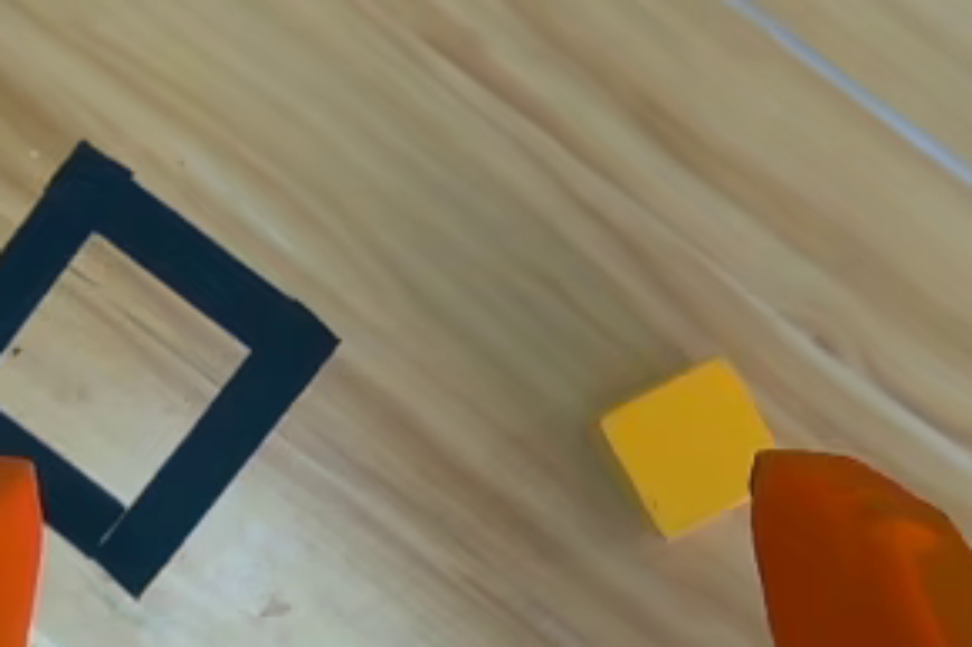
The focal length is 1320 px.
| grip width for the yellow cube at (685, 444) (inches) | 1.6 |
| the yellow cube at (685, 444) to the black tape square at (209, 253) straight line (inches) | 6.1 |
